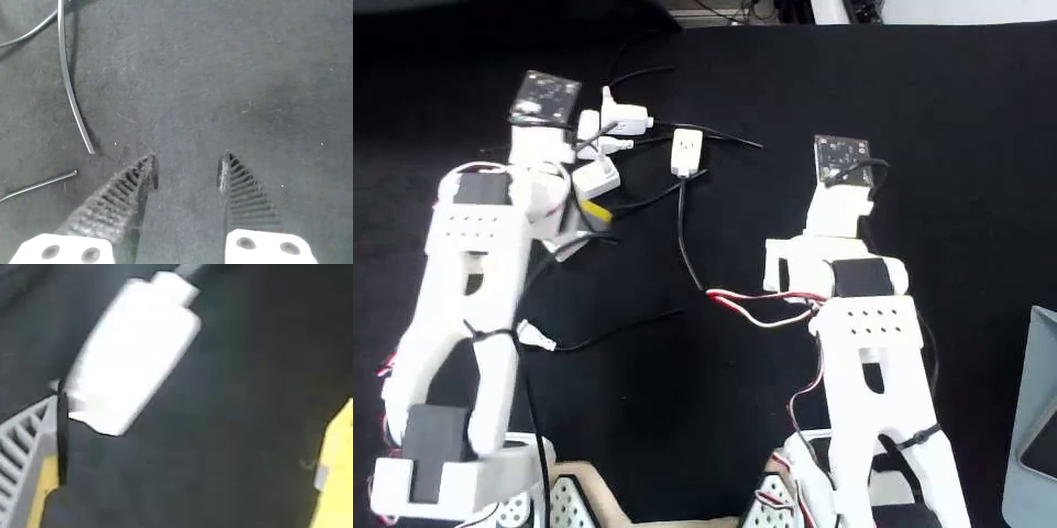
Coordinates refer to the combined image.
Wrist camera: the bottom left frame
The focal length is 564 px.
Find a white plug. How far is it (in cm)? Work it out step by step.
Pixel: (132, 352)
Endpoints: (82, 422), (182, 279)
Size in pixels = √((182 - 82)² + (422 - 279)²) = 174 px
True size ≈ 5.9 cm
Distance = focal length × true size / size in pixels = 564 × 5.9 / 174 = 19.1 cm
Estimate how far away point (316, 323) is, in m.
0.197
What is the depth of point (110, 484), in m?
0.205
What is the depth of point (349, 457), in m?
0.102
